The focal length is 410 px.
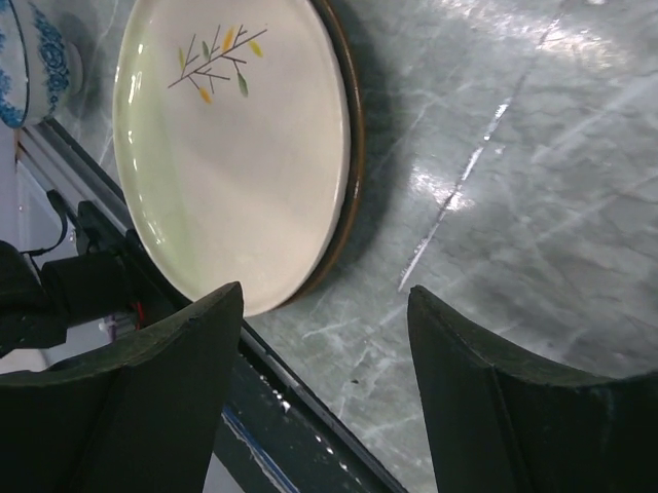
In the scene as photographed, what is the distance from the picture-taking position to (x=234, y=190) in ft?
0.792

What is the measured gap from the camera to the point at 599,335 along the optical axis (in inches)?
6.42

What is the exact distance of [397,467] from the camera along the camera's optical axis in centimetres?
24.2

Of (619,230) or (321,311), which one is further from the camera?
(321,311)

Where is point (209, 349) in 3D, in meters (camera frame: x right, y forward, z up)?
(-0.035, 0.111, -0.029)

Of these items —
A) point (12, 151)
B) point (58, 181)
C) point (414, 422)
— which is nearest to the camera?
point (414, 422)

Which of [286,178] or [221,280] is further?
[221,280]

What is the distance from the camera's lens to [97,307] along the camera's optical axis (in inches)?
13.93

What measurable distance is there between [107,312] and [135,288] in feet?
0.103

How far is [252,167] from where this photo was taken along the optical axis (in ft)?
0.751

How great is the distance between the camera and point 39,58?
0.331 m

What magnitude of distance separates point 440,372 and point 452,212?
0.108m

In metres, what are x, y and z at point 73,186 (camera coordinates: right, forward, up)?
(-0.296, 0.450, 0.065)

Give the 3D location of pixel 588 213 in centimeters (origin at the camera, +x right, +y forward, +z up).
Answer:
(9.9, 15.8, 1.2)

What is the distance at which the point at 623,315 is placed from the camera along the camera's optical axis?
15.7cm

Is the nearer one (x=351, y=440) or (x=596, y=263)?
(x=596, y=263)

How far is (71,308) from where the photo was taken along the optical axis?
13.21 inches

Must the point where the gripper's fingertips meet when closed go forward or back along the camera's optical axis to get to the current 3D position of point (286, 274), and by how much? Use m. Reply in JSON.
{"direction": "forward", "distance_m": 0.075}

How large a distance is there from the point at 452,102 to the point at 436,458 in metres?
0.145

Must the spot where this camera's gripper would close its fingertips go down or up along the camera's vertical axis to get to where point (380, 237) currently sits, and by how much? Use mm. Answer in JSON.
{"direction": "up", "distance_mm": 22}

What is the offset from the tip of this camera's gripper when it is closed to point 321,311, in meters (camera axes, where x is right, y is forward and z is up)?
(-0.005, 0.106, -0.024)

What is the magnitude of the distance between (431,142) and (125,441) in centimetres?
16.8

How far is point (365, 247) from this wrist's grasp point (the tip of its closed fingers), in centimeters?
8.1

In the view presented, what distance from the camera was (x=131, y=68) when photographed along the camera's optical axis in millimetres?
273

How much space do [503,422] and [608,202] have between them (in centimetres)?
12.8

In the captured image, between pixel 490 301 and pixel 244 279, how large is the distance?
14.3cm

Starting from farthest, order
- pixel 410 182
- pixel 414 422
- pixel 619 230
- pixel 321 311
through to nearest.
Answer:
pixel 321 311, pixel 414 422, pixel 410 182, pixel 619 230
